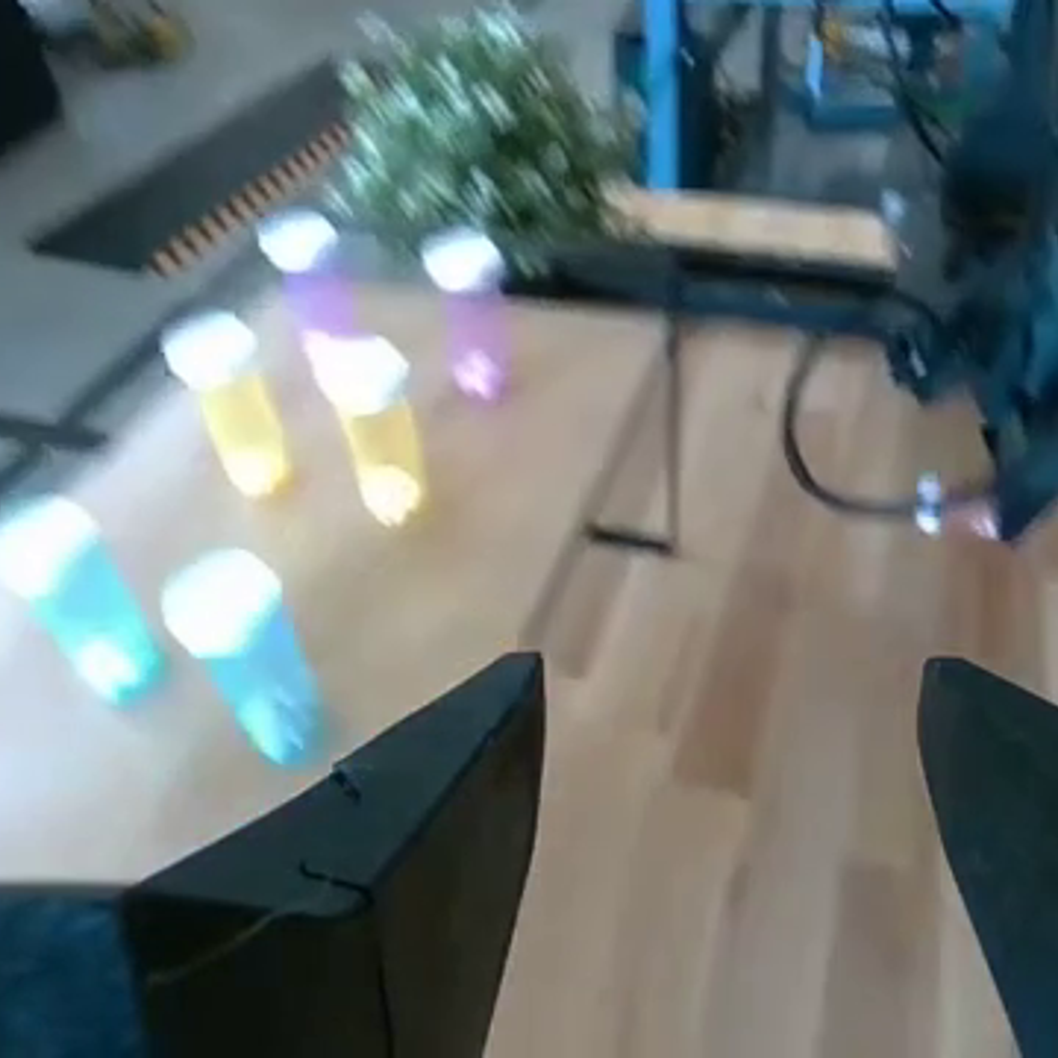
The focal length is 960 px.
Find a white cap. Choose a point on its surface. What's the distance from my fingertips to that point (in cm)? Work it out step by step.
Where the fingertips would meet: at (752, 703), depth ≈ 11.0 cm
White cap: at (210, 342), depth ≈ 32.0 cm
Ahead = object depth - fingertip depth = 32.0 - 11.0 = 21.0 cm
Right of the fingertips ≈ -16.3 cm
Down from the fingertips ≈ -8.5 cm
Distance = sqrt(ahead^2 + right^2 + down^2) = sqrt(21.0^2 + (-16.3)^2 + (-8.5)^2) = 27.9 cm
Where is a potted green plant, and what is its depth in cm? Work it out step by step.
Position in the image: (486, 151)
Edge pixels: (346, 111), (627, 161)
Span in pixels = sqrt((627 - 346)^2 + (161 - 111)^2) = 285 px
Real span ≈ 16.3 cm
Depth = focal length * real span / span in pixels = 960 * 16.3 / 285 = 54.9 cm
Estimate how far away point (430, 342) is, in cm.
42.3
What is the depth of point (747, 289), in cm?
69.9
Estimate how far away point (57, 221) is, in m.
2.524
